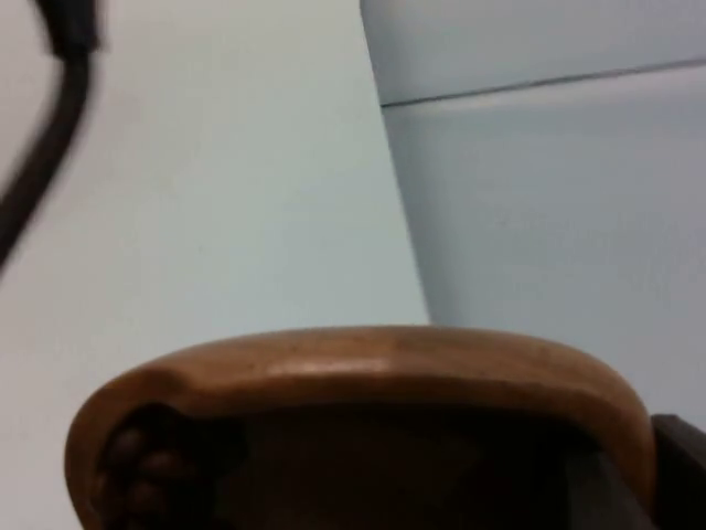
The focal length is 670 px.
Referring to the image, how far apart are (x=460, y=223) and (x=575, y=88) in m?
0.156

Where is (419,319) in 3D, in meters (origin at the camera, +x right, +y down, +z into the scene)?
(0.062, 0.032, 0.611)

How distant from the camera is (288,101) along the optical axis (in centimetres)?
47.6

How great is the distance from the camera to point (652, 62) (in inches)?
18.21

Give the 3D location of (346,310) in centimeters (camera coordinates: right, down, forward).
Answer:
(-0.4, 2.1, 53.2)

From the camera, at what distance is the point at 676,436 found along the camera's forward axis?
10.9 centimetres

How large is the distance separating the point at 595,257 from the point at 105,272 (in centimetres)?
36.7

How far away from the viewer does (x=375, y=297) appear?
0.559 m

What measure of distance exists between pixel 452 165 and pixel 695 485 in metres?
0.497

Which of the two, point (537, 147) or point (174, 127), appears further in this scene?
point (537, 147)

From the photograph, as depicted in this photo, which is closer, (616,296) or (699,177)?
(699,177)

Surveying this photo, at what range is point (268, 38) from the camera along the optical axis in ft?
1.508

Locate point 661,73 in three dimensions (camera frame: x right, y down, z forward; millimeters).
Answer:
(211, -144, 463)

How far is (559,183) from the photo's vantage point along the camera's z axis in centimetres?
52.8

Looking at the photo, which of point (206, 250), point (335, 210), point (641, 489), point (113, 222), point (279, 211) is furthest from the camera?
point (335, 210)

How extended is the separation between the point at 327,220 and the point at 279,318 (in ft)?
0.286

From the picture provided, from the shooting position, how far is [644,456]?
10.8 cm

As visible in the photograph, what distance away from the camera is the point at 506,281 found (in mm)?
598

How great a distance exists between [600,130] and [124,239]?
34.0 cm

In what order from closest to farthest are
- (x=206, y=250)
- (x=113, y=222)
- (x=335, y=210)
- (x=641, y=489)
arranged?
(x=641, y=489), (x=113, y=222), (x=206, y=250), (x=335, y=210)

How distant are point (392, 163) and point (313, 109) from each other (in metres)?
0.101

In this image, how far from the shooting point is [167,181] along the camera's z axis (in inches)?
15.86
